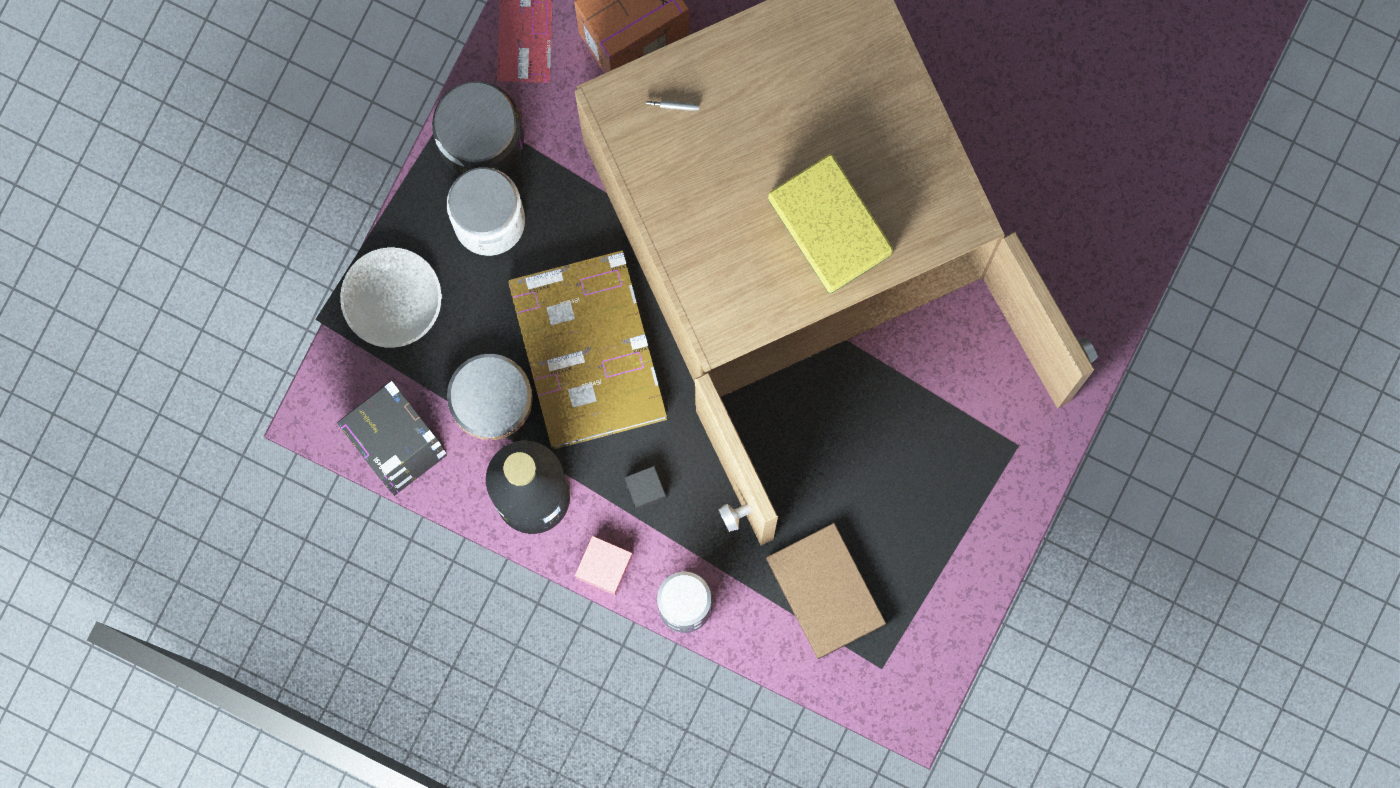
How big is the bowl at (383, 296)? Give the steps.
Real span ≈ 10.1 cm
Endpoints: (341, 292), (440, 303)
Apparent span = √((440 − 341)² + (303 − 292)²) = 100 px
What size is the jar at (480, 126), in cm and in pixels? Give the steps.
Real span ≈ 8.8 cm
Endpoints: (433, 129), (521, 125)
Apparent span = √((521 − 433)² + (129 − 125)²) = 88 px
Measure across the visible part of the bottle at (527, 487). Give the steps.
Real span ≈ 7.3 cm
Endpoints: (494, 504), (562, 470)
Apparent span = √((562 − 494)² + (504 − 470)²) = 76 px
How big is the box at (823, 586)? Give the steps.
Real span ≈ 11.3 cm
Endpoints: (800, 541), (852, 641)
Apparent span = √((852 − 800)² + (641 − 541)²) = 113 px
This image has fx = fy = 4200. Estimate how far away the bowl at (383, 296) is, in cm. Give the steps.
Distance = focal length × real span ÷ apparent span = 4200 × 10.1 ÷ 100 = 424.2 cm
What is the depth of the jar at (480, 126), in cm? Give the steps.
Distance = focal length × real span ÷ apparent span = 4200 × 8.8 ÷ 88 = 420.0 cm
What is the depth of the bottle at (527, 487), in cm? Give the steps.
Distance = focal length × real span ÷ apparent span = 4200 × 7.3 ÷ 76 = 403.4 cm
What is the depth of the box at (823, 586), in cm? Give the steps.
Distance = focal length × real span ÷ apparent span = 4200 × 11.3 ÷ 113 = 420.0 cm
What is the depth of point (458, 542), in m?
4.88
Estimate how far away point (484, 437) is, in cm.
423.0
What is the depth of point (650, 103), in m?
4.01
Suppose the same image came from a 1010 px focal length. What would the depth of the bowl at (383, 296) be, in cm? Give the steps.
Distance = focal length × real span ÷ apparent span = 1010 × 10.1 ÷ 100 = 102.0 cm
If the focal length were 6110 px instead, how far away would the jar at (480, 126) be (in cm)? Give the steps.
Distance = focal length × real span ÷ apparent span = 6110 × 8.8 ÷ 88 = 611.0 cm
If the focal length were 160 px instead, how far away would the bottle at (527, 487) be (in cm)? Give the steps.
Distance = focal length × real span ÷ apparent span = 160 × 7.3 ÷ 76 = 15.4 cm
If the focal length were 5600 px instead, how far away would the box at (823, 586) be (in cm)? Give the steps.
Distance = focal length × real span ÷ apparent span = 5600 × 11.3 ÷ 113 = 560.0 cm
